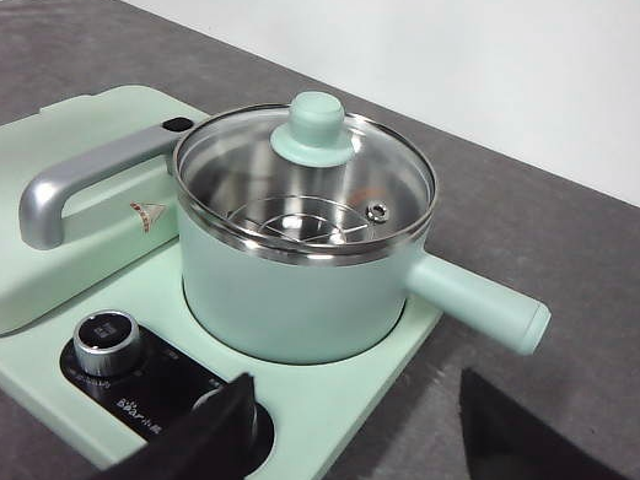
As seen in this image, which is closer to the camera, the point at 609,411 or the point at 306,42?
the point at 609,411

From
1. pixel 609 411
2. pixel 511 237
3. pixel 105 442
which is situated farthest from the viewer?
pixel 511 237

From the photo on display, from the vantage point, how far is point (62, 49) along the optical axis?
2.502 feet

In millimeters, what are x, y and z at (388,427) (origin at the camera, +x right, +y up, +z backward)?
(46, -126, -365)

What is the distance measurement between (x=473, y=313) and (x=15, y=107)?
1.843ft

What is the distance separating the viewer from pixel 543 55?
62.2 centimetres

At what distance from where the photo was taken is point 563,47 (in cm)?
60.7

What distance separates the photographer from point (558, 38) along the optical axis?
60.6 cm

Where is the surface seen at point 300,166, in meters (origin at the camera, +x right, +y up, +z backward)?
(-0.011, 0.041, -0.314)

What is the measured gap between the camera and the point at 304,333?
31.3cm

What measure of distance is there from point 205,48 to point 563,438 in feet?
2.730

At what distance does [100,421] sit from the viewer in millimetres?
288

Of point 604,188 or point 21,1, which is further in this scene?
point 21,1

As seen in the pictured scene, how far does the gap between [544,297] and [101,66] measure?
606 millimetres

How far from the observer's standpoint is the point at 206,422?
3.82 inches

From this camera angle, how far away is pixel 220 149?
1.173 feet

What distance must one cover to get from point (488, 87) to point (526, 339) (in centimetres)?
46.3

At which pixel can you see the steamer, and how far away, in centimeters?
(286, 297), 29.5 centimeters
